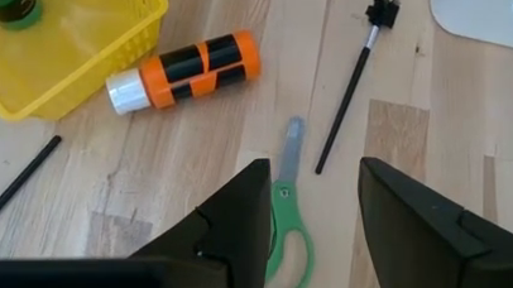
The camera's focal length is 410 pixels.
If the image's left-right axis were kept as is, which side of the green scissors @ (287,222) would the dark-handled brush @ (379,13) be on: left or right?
right

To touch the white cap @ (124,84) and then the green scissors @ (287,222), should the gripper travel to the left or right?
right

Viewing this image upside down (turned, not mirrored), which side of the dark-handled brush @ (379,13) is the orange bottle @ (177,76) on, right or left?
right

